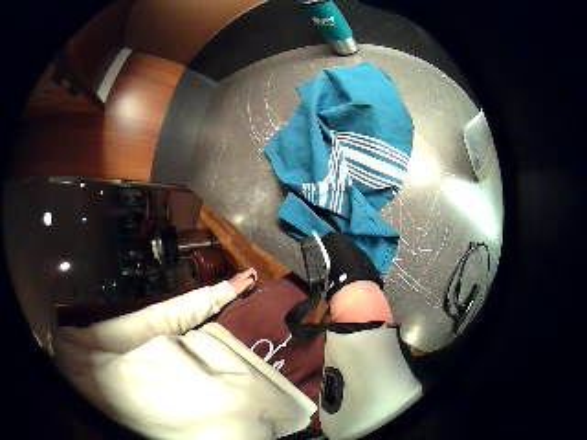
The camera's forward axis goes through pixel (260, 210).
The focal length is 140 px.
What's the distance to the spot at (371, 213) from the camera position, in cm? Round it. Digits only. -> 18
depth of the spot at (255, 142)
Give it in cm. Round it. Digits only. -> 39
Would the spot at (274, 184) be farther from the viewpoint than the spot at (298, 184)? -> yes
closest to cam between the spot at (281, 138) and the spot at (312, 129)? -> spot at (312, 129)
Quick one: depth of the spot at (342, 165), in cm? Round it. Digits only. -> 21
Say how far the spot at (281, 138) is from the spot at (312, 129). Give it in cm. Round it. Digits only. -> 10
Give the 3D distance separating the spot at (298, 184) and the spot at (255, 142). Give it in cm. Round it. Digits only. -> 23
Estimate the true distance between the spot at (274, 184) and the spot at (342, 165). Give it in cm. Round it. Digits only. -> 17
